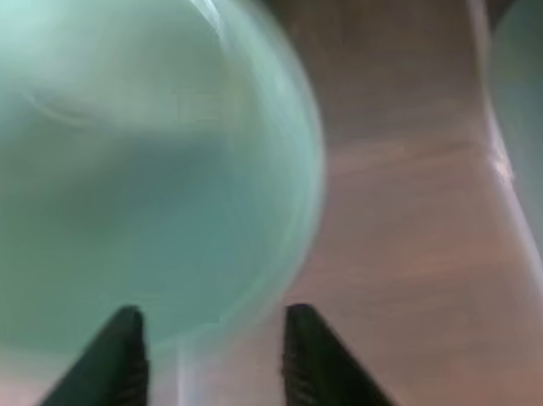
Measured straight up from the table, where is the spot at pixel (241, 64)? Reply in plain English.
It's 0 mm up.

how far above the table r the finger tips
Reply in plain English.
I'd estimate 102 mm.

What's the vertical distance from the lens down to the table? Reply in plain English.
It's 167 mm up.

